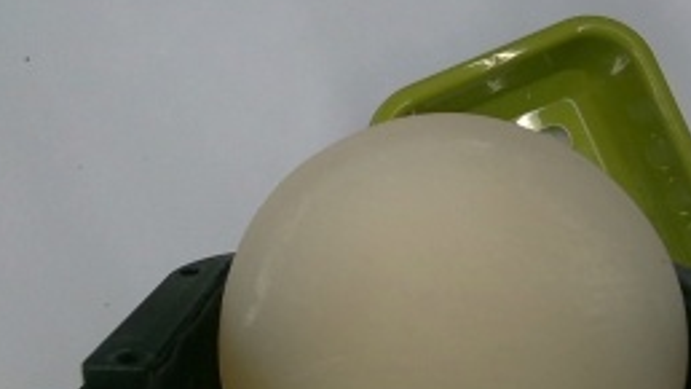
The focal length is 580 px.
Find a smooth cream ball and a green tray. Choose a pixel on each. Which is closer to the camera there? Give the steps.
Smooth cream ball: at (453, 336), depth ~ 7.2 cm
Green tray: at (571, 79), depth ~ 19.4 cm
Depths: 7.2 < 19.4
Answer: smooth cream ball
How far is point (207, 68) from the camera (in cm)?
21.3
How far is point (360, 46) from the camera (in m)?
0.212
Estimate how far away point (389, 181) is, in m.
0.074
